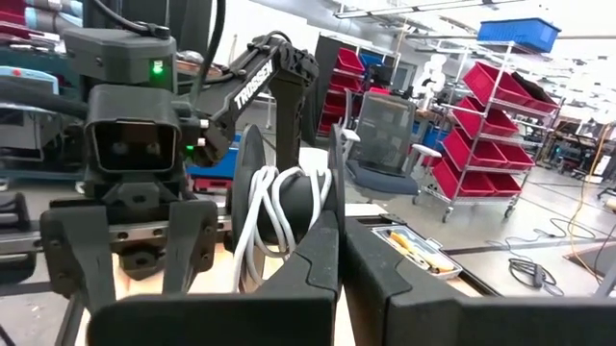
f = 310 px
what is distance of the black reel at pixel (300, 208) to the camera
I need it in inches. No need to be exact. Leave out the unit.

5

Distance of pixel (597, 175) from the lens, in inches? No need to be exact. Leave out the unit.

195

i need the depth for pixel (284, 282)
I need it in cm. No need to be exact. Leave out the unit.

6

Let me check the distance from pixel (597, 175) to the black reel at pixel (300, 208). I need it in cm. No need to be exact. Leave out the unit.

668

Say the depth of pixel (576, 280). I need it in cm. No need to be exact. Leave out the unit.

255

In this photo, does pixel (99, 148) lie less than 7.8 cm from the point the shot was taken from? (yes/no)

no

